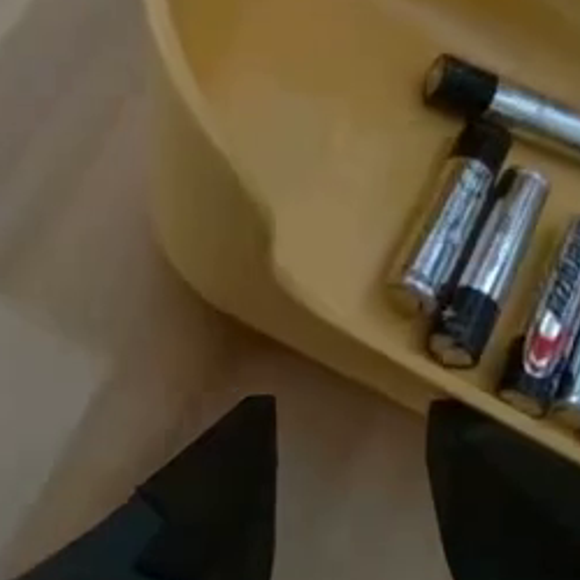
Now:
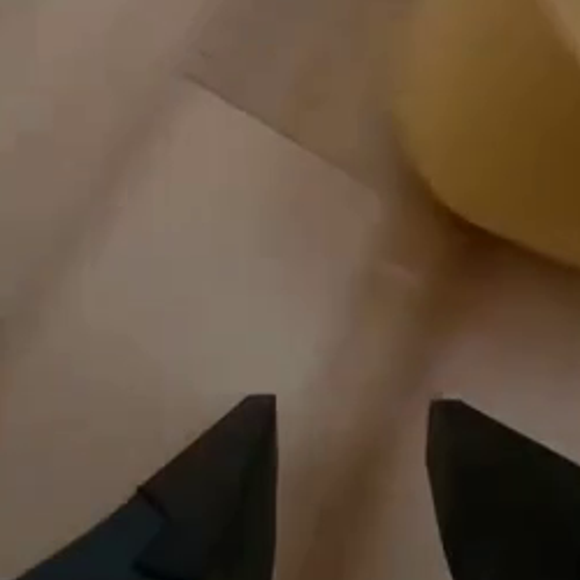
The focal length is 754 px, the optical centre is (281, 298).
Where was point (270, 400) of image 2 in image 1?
on the gripper
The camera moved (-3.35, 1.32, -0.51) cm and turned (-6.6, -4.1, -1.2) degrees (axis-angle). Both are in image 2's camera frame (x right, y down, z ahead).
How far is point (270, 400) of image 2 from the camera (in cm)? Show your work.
In image 1: it moves with the camera, so can't triangulate
Depth ≈ 10.5 cm
